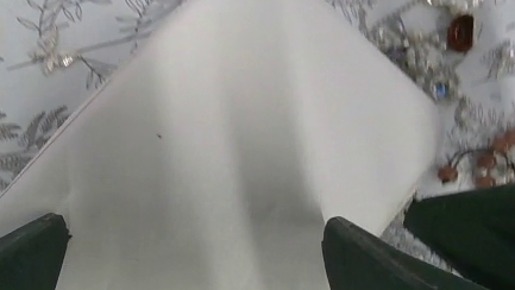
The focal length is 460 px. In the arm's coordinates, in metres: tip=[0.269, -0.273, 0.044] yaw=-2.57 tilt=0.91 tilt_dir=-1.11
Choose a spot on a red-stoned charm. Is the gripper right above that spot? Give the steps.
Red-stoned charm: pixel (462, 27)
Spot straight below the gripper: (186, 226)
Gap right in the image ≈ 0.134 m
Gap up in the image ≈ 0.087 m
Image right, in the arm's axes = (cos(yaw), sin(yaw)) = (cos(-2.57), sin(-2.57)) = (-0.841, -0.541)
Image up, in the arm's axes = (-sin(yaw), cos(yaw)) = (0.541, -0.841)
Move = gap right × image right + gap up × image up = 0.134 × (-0.841, -0.541) + 0.087 × (0.541, -0.841) = (-0.066, -0.146) m
Target = tip + move = (0.269, -0.273) + (-0.066, -0.146) = (0.203, -0.419) m
Length of the move = √((-0.066)² + (-0.146)²) = 0.160 m
Lined up (within 0.02 m)? 0.160 ≥ 0.02, so no
